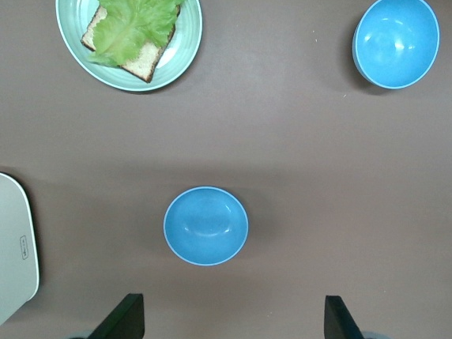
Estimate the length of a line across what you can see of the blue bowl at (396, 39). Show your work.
Actual size ~ 12.9 cm
Edges: (359, 22), (433, 59)
Size in the image = sqrt((433 - 359)**2 + (59 - 22)**2) = 83 px
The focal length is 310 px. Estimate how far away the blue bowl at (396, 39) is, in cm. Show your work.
Distance from the camera = focal length * actual size / size in the image = 310 * 12.9 / 83 = 48.2 cm
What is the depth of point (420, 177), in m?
0.56
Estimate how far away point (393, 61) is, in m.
0.50
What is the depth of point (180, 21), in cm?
45.9
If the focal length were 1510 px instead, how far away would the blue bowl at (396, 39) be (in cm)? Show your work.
Distance from the camera = focal length * actual size / size in the image = 1510 * 12.9 / 83 = 234.7 cm
